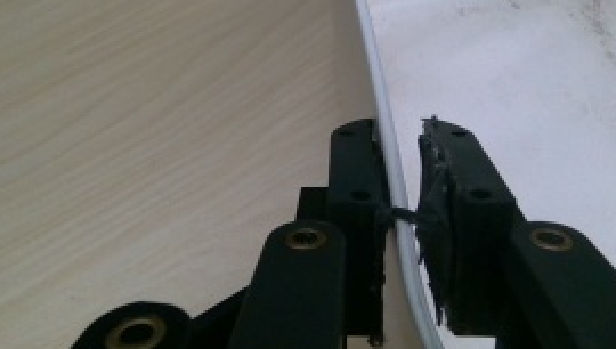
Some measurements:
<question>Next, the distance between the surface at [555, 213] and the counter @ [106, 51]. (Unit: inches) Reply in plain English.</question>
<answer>They're about 10.6 inches apart.</answer>
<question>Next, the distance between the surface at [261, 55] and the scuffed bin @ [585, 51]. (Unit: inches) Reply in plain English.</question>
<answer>They're about 7.3 inches apart.</answer>
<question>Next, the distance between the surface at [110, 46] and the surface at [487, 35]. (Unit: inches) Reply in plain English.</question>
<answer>They're about 8.9 inches apart.</answer>
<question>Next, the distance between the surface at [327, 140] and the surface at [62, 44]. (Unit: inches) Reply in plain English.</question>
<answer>They're about 7.2 inches apart.</answer>
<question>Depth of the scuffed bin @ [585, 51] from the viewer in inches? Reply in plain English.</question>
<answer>Approximately 10.3 inches.</answer>
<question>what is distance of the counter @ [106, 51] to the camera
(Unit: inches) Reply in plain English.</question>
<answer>Looks like 12.1 inches.</answer>
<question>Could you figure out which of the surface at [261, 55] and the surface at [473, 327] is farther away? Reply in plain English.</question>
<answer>The surface at [261, 55] sits farther back.</answer>
